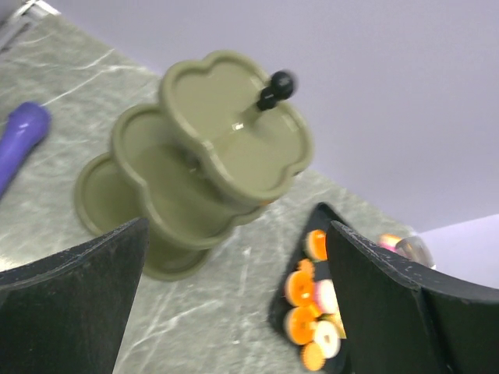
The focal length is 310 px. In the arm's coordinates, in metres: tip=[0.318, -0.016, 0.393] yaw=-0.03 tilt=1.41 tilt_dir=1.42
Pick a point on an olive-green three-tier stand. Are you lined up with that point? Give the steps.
Olive-green three-tier stand: pixel (167, 152)
Going straight down, the gripper lands at: (89, 303)
Gap right in the image ≈ 0.029 m
Gap up in the image ≈ 0.185 m
Image right, in the arm's axes = (cos(yaw), sin(yaw)) = (cos(-0.03), sin(-0.03)) = (1.000, -0.030)
Image up, in the arm's axes = (-sin(yaw), cos(yaw)) = (0.030, 1.000)
Move = gap right · image right + gap up · image up = 0.029 · (1.000, -0.030) + 0.185 · (0.030, 1.000) = (0.035, 0.184) m
Target = tip + move = (0.318, -0.016) + (0.035, 0.184) = (0.353, 0.168) m
Length of the move = √(0.035² + 0.184²) = 0.187 m
Lined up (within 0.02 m)? 0.187 ≥ 0.02, so no
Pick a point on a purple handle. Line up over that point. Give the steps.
Purple handle: pixel (28, 124)
Going straight down, the gripper lands at: (89, 303)
Gap right in the image ≈ -0.141 m
Gap up in the image ≈ 0.220 m
Image right, in the arm's axes = (cos(yaw), sin(yaw)) = (cos(-0.03), sin(-0.03)) = (1.000, -0.030)
Image up, in the arm's axes = (-sin(yaw), cos(yaw)) = (0.030, 1.000)
Move = gap right · image right + gap up · image up = -0.141 · (1.000, -0.030) + 0.220 · (0.030, 1.000) = (-0.134, 0.224) m
Target = tip + move = (0.318, -0.016) + (-0.134, 0.224) = (0.184, 0.208) m
Length of the move = √((-0.134)² + 0.224²) = 0.261 m
Lined up already (within 0.02 m)? 0.261 ≥ 0.02, so no
